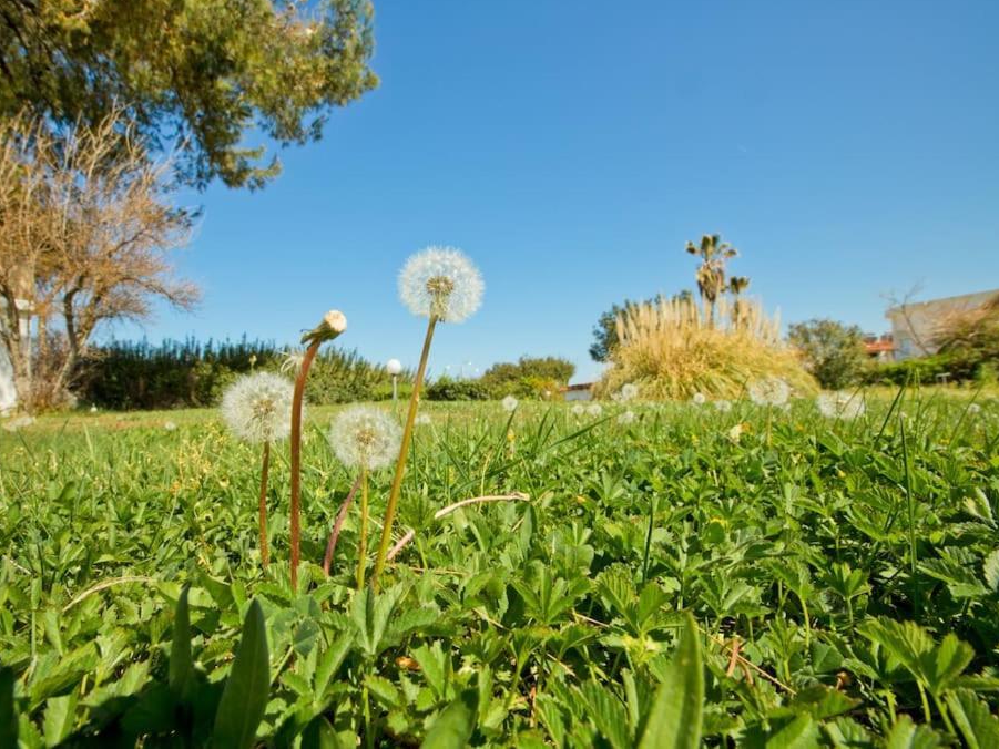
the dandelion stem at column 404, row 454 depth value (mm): 330
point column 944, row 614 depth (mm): 346
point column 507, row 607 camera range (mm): 351
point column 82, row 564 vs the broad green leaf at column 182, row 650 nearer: broad green leaf at column 182, row 650
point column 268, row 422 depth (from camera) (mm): 410
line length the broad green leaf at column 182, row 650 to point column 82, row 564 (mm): 237
